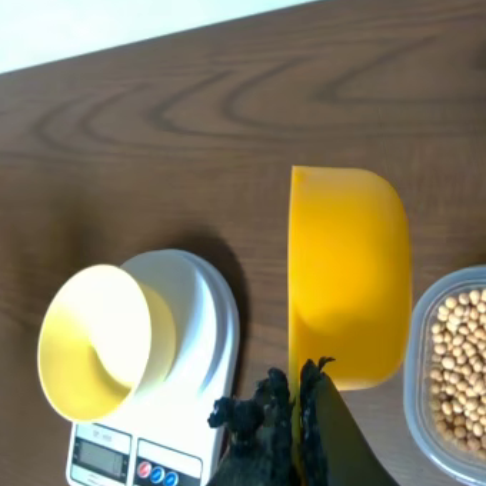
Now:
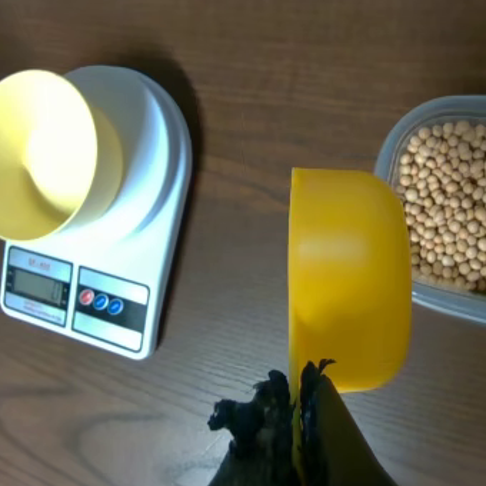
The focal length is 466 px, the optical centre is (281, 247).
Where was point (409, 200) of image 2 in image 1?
[447, 368]
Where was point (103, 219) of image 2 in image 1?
[162, 386]
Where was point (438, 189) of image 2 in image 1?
[475, 355]
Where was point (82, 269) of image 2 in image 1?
[140, 441]
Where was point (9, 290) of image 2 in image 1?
[75, 462]
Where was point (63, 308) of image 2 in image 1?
[123, 481]
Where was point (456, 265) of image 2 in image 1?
out of view
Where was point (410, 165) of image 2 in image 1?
[443, 333]
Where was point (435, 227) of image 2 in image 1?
[477, 397]
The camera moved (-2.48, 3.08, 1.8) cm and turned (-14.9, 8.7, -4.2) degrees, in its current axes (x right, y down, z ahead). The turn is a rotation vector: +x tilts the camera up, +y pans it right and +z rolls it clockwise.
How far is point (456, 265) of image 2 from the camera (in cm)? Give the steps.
Match in image 1: out of view, so can't triangulate
Estimated depth ≈ 26.7 cm
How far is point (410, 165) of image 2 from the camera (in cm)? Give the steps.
Match in image 1: (443, 333)
Lens distortion: small
With the camera's turn undone = (443, 333) rotated by (14.9, -8.7, 4.2) degrees = (363, 218)
Disparity in y = 218 − 165 = 53 px
Pixels from centre = 218 − 247 = -29 px
Depth = (focal length × move down − pixels from centre × move ahead) / disparity = (466 × 3.08 − (-29) × 1.8) / 53 = (1435.28 − (-52.2)) / 53 = 1487.48 / 53 = 28.1 cm
